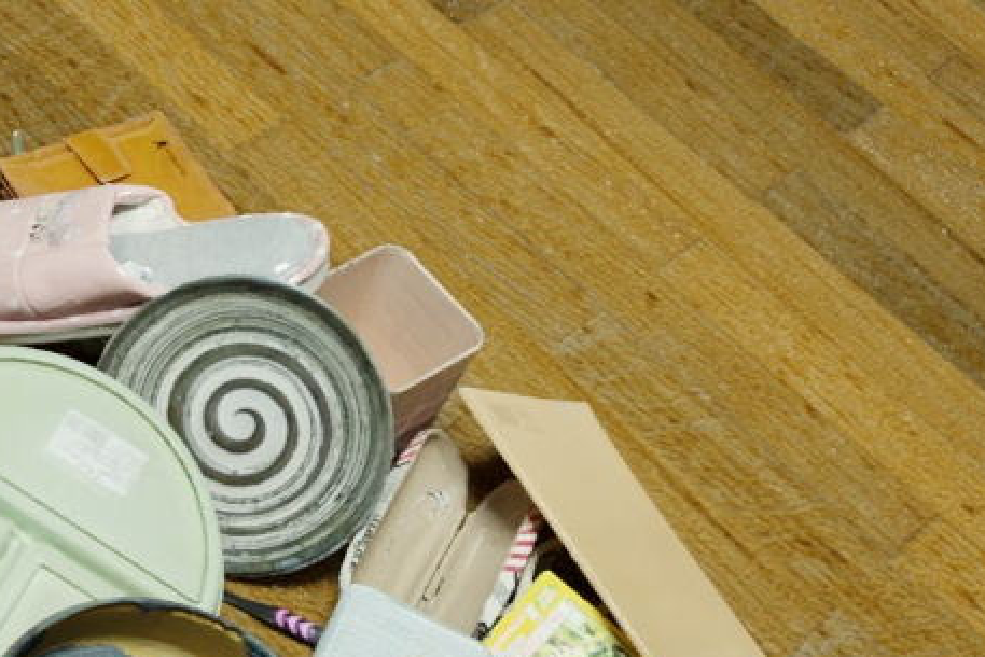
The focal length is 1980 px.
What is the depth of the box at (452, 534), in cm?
115.5
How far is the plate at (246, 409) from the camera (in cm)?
113.8
